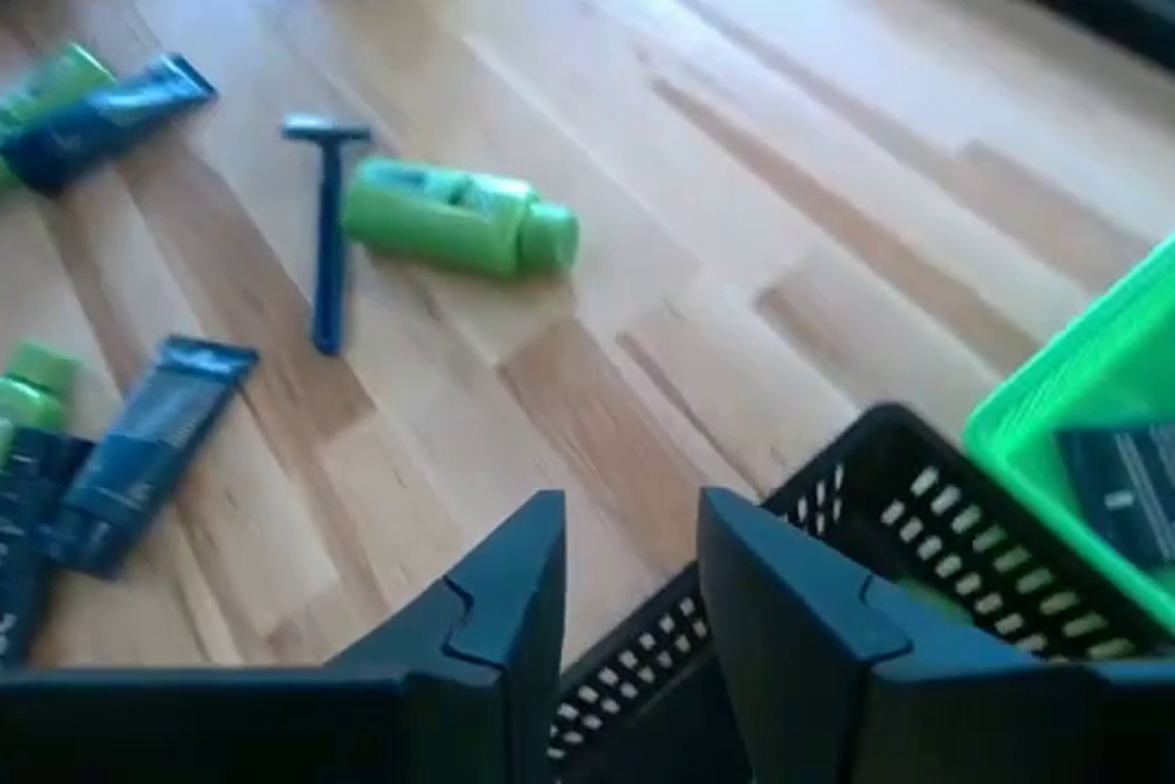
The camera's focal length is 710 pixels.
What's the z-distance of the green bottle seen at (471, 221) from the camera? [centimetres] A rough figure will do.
It's roughly 27 cm from the lens.
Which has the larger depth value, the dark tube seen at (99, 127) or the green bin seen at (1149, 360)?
It would be the dark tube.
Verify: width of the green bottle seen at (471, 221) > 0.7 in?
yes
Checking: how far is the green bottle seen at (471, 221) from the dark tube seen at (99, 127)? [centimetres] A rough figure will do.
Just about 22 cm.
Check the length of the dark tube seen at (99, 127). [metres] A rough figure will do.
Approximately 0.10 m.
